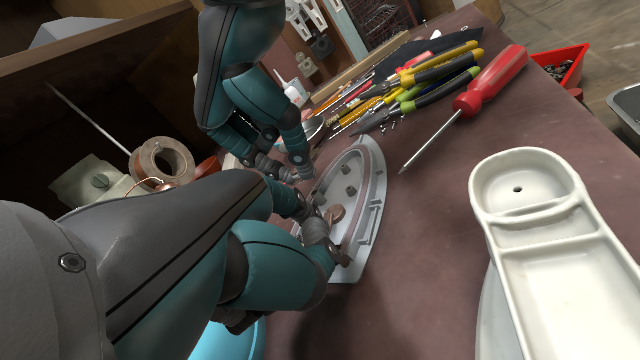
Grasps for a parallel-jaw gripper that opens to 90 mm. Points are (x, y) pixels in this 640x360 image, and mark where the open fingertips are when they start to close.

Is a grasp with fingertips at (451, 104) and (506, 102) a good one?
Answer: Yes

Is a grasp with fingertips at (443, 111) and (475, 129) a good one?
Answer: Yes

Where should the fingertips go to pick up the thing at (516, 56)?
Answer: [[445, 115], [485, 118]]

